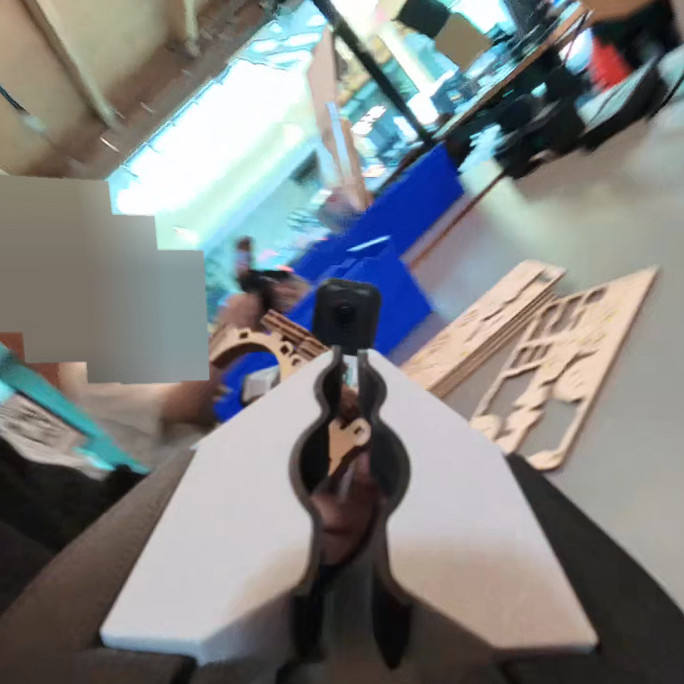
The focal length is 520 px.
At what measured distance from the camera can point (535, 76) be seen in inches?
98.78

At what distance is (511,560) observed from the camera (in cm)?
7.1

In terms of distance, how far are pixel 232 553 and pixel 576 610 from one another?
0.156 feet

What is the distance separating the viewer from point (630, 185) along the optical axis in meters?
0.48

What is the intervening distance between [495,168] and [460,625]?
105.6cm

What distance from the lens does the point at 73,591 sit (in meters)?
0.07

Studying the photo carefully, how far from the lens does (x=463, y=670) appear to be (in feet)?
0.20

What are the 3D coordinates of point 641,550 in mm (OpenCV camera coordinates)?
(115, 81, 189)

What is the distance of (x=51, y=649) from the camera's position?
60 millimetres

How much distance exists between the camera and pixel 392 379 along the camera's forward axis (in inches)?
4.58

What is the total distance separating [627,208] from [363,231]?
0.64 meters

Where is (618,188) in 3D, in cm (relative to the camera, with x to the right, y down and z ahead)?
(25.8, -13.9, 49.6)

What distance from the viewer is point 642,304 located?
31.8 centimetres

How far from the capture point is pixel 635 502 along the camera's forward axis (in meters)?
0.21

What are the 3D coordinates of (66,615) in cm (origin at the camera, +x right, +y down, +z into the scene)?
(-3.5, 3.5, 6.4)
